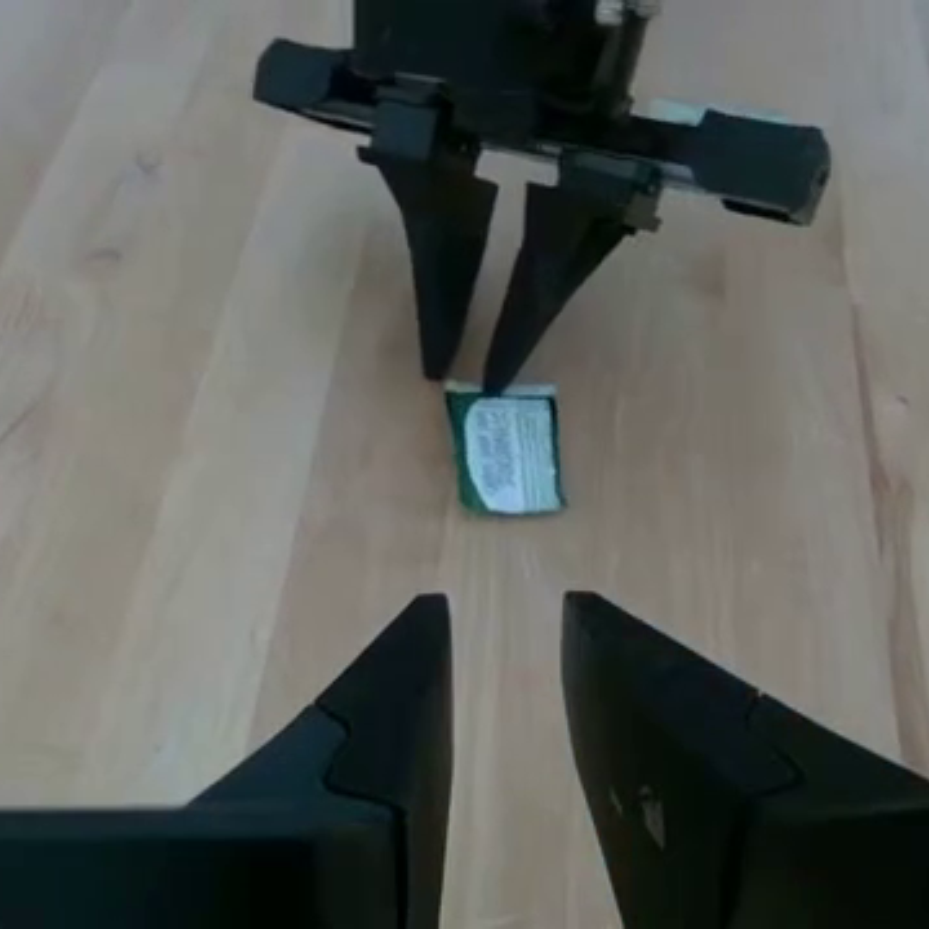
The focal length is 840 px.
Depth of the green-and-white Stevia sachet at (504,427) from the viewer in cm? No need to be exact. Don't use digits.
Twenty-eight centimetres
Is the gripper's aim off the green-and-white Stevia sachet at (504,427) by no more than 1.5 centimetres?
No
